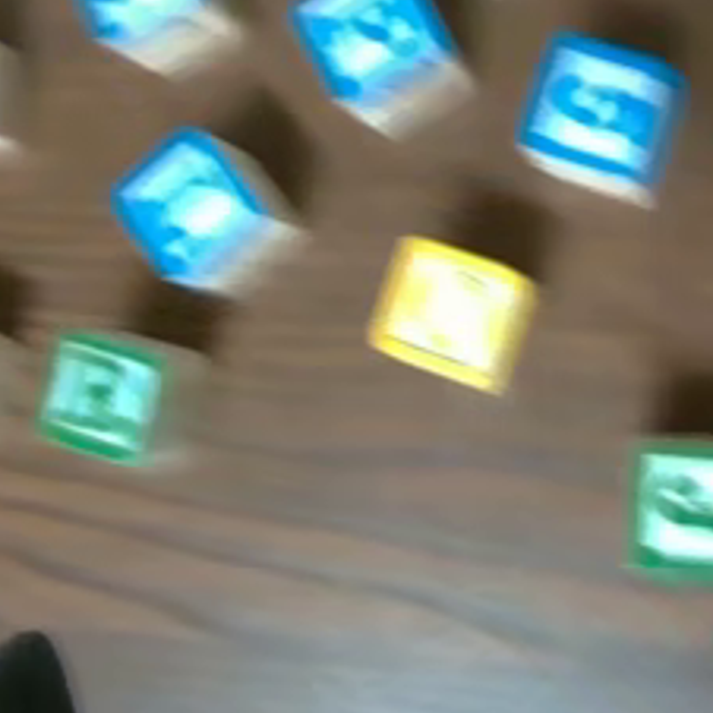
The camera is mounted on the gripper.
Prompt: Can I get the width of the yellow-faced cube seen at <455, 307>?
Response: approximately 3.6 centimetres

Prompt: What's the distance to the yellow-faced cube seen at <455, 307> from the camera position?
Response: approximately 25.2 centimetres

